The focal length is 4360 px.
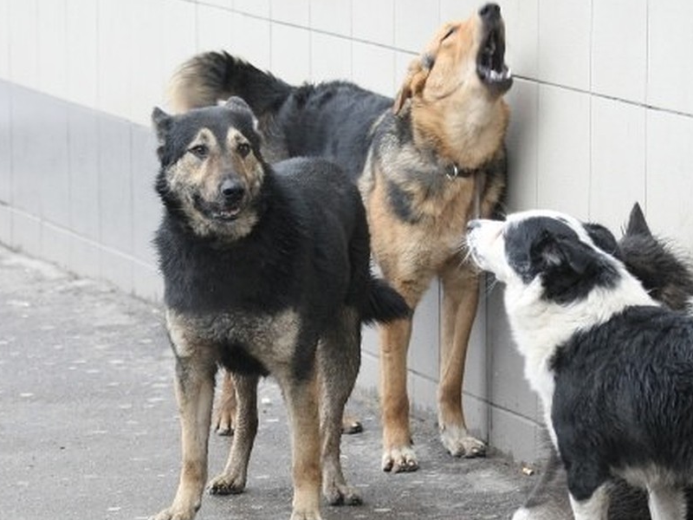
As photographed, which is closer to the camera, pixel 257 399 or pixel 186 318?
pixel 186 318

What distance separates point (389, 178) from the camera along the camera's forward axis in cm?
1778

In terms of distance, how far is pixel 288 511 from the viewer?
16.3 metres

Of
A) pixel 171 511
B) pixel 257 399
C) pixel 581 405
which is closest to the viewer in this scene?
pixel 581 405

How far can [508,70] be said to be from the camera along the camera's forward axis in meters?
17.2

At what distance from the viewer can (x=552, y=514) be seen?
14867 millimetres

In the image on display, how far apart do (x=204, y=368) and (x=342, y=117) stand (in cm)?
329

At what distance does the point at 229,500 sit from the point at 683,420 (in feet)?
13.3

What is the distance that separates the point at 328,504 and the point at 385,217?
68.8 inches

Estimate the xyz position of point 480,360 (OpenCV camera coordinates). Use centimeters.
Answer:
(56, 42, 1829)

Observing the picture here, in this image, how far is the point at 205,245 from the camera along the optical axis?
599 inches

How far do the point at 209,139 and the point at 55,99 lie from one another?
10.6 metres

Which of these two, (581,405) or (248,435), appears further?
(248,435)

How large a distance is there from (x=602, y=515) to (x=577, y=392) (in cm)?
39

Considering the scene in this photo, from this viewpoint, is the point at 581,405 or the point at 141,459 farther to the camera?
the point at 141,459

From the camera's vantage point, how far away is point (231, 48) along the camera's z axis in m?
21.8

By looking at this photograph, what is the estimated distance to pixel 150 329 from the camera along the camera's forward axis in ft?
74.4

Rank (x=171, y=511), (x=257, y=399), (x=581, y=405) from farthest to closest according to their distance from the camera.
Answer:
(x=257, y=399)
(x=171, y=511)
(x=581, y=405)

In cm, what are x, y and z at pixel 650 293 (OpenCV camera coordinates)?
(101, 11, 1448)

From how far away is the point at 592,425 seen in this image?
13190 mm

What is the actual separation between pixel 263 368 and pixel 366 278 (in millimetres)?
1384

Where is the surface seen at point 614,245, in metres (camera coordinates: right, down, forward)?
(0.87, -0.05, 14.21)

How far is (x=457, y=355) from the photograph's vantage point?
1788 cm
